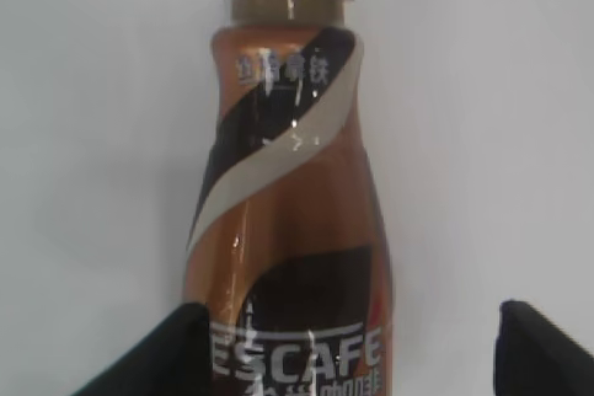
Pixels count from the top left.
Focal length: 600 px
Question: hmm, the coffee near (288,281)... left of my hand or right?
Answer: Left, as far as I can tell.

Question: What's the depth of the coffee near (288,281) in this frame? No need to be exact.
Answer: Depth: 6 inches.

